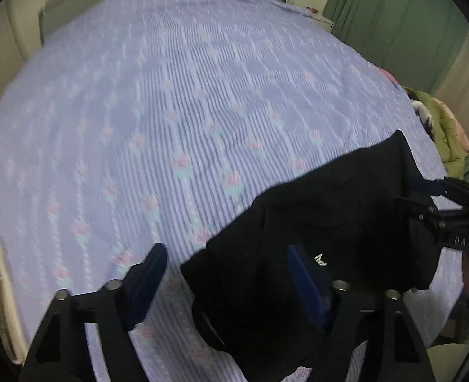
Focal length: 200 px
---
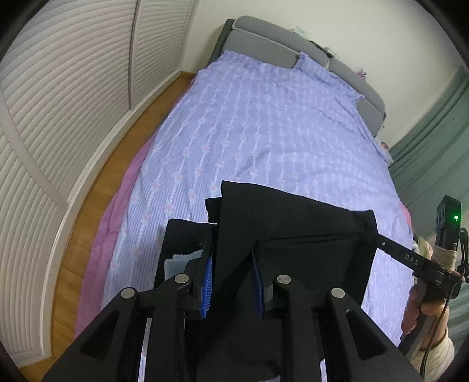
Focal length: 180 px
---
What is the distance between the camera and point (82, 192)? About 0.753 m
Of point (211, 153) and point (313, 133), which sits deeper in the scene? Point (313, 133)
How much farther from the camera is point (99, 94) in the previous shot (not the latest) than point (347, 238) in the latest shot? 0.098 m
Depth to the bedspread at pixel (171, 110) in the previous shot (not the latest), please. About 0.265 m
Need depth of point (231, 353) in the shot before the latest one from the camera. About 0.153 m
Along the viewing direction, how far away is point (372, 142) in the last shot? About 1.201 m
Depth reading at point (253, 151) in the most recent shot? About 0.566 m
